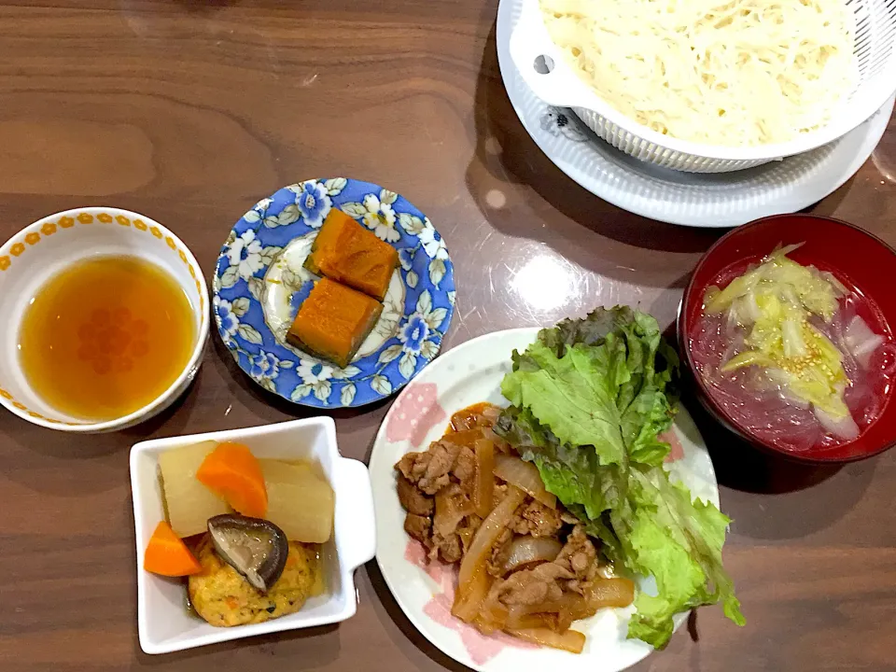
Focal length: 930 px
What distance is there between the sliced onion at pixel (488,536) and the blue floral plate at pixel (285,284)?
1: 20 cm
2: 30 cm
1
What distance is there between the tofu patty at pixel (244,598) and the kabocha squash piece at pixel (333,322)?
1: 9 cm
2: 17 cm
2
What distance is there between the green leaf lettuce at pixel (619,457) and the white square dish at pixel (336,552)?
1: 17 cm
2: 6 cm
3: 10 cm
1
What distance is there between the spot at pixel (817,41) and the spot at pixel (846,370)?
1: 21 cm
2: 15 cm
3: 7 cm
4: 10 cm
1
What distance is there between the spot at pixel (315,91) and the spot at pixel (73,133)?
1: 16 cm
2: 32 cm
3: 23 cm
1
